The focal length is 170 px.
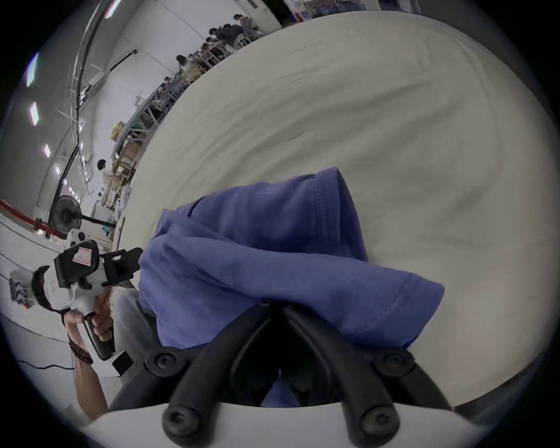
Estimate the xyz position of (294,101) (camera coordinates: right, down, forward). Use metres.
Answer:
(0.020, -0.164, 0.181)

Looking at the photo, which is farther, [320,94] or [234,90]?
[234,90]

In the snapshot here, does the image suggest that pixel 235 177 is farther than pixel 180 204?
No

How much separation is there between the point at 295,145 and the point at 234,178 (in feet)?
0.26

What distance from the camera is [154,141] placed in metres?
0.70

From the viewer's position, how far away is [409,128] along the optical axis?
101 mm

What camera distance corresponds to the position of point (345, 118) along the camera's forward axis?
13.6 cm

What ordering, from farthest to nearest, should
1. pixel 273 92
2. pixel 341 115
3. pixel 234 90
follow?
pixel 234 90 > pixel 273 92 > pixel 341 115

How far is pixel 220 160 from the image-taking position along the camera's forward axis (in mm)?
214

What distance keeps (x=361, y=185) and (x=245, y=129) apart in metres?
0.18

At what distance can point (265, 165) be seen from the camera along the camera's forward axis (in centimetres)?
16.6

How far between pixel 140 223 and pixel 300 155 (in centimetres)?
45.6

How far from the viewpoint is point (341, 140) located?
0.431ft

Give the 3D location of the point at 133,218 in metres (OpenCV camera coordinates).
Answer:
(-0.486, -0.020, 0.411)

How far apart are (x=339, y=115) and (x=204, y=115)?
0.36 metres

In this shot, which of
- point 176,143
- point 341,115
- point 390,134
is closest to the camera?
point 390,134

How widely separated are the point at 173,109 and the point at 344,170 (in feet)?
4.25

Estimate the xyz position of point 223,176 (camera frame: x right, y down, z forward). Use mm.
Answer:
(-71, -60, 197)

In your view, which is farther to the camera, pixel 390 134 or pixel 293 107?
pixel 293 107

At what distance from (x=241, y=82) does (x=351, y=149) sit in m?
0.38

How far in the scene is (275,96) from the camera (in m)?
0.21

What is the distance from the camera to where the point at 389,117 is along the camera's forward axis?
0.11 meters

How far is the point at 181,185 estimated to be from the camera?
0.26 meters
